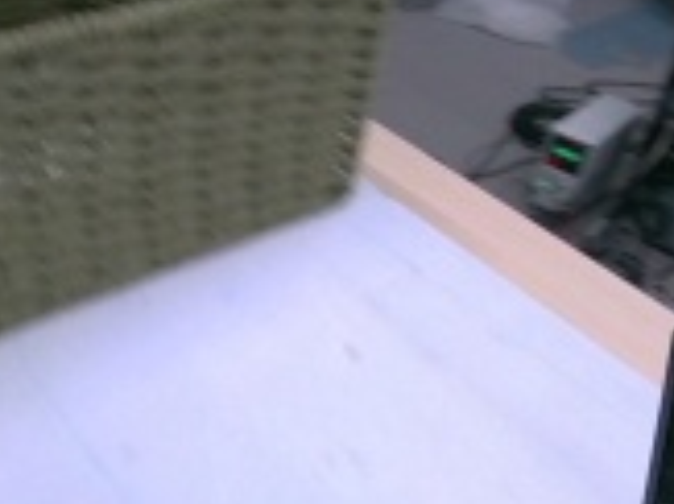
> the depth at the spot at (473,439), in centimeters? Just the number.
33.5
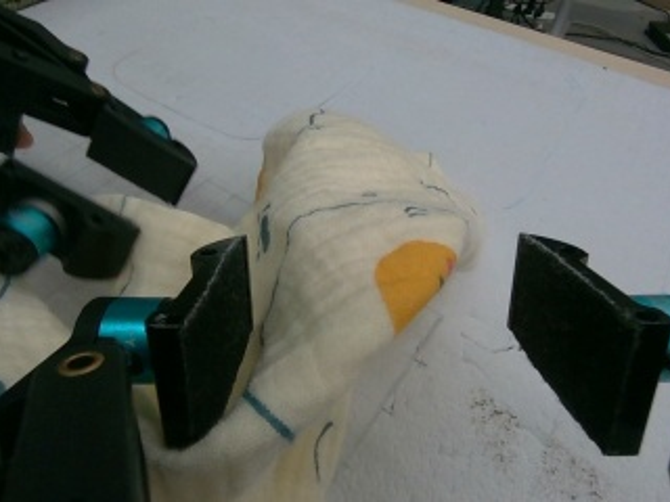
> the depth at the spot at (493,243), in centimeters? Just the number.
21.6
